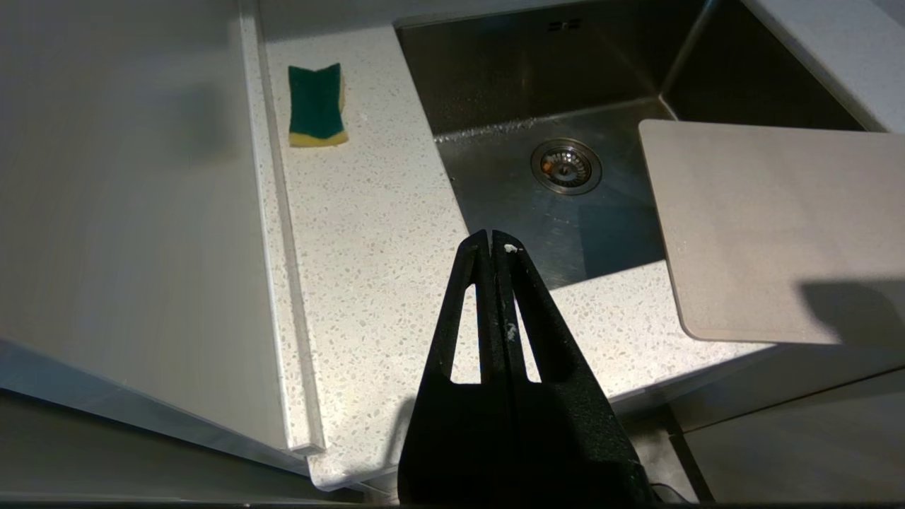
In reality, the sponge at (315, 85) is 5.1 centimetres wide.
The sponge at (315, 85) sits 47.1 centimetres from the camera.
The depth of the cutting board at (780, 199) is 46.9 centimetres.
